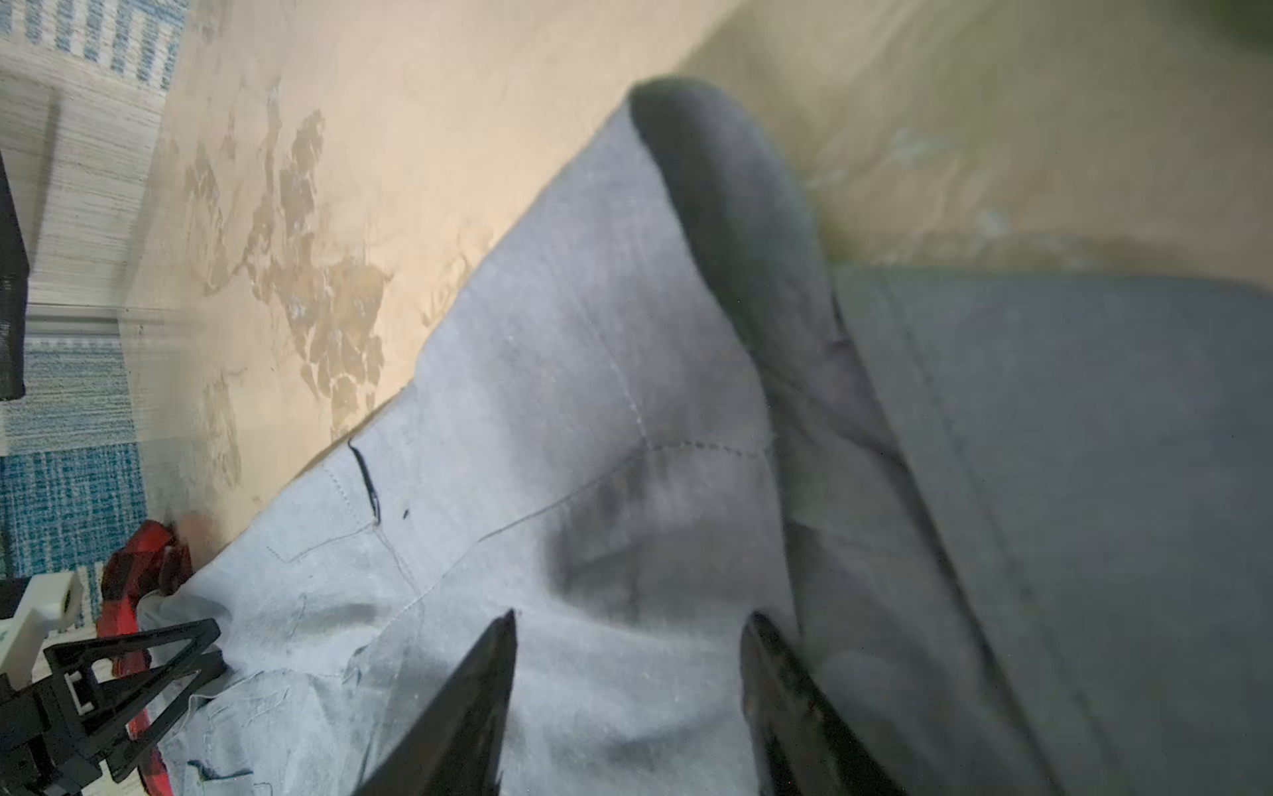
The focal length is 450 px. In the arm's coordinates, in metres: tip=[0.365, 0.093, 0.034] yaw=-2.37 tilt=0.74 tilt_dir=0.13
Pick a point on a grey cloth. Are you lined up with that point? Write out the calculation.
Grey cloth: pixel (683, 418)
Spot straight below the gripper: (669, 609)
Error right in the picture ≈ 0.008 m
Error up in the picture ≈ 0.045 m
Picture right, in the arm's axes = (cos(yaw), sin(yaw)) = (cos(-2.37), sin(-2.37)) = (-0.717, -0.697)
Picture up, in the arm's axes = (-sin(yaw), cos(yaw)) = (0.697, -0.717)
Move = error right · picture right + error up · picture up = 0.008 · (-0.717, -0.697) + 0.045 · (0.697, -0.717) = (0.026, -0.038) m
Target = tip + move = (0.365, 0.093) + (0.026, -0.038) = (0.391, 0.055) m
Distance to move = √(0.026² + (-0.038)²) = 0.046 m
Lined up (within 0.02 m)? 0.046 ≥ 0.02, so no
